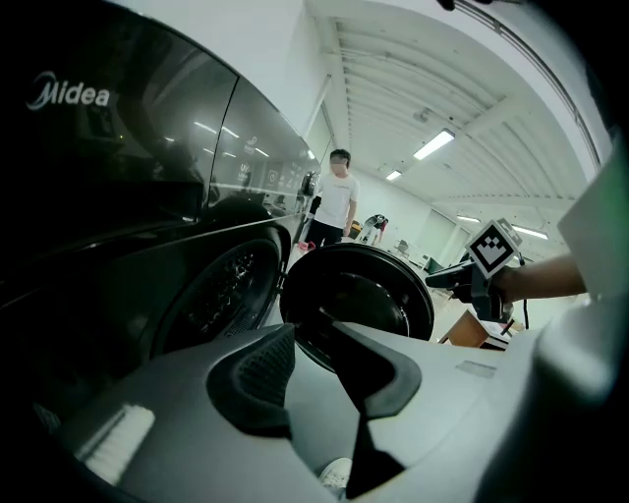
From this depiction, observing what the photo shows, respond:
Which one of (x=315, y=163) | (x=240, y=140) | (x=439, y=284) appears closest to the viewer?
(x=240, y=140)

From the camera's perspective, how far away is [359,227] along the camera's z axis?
5743 mm

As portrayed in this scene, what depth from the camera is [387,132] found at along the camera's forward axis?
7.789 feet

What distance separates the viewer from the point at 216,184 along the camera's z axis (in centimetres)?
10.7

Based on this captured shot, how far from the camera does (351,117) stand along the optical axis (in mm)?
2390

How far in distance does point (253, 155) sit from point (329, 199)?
157.5 centimetres

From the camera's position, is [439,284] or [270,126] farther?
[439,284]

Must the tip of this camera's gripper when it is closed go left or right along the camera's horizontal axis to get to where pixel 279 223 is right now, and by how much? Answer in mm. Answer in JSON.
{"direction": "left", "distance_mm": 76}

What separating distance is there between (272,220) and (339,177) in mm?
1554

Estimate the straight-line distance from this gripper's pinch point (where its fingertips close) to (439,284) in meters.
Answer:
0.27

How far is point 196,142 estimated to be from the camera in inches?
2.87

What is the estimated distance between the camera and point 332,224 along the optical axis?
5.498ft

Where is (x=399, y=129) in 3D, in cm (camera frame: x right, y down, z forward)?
(159.1, -229.1, 208.9)

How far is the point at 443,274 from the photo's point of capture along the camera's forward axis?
0.748 ft

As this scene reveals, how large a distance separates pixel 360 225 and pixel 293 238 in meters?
5.78

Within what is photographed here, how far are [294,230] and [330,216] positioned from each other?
131.9 cm

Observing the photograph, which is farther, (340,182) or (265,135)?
(340,182)

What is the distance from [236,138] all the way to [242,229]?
10.6 cm

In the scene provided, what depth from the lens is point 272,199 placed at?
0.21 metres

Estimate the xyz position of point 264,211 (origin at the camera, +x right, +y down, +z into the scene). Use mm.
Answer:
(-72, -58, 207)

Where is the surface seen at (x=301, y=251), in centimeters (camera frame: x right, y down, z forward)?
(-12.0, 0.6, 134.5)

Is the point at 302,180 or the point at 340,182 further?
the point at 340,182

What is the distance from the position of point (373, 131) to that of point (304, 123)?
2096 mm

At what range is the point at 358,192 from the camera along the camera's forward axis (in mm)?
1594

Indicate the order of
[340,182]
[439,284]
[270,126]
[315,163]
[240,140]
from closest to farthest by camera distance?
1. [240,140]
2. [270,126]
3. [439,284]
4. [315,163]
5. [340,182]

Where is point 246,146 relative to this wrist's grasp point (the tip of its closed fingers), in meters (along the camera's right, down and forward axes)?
(-0.073, -0.153, 0.007)
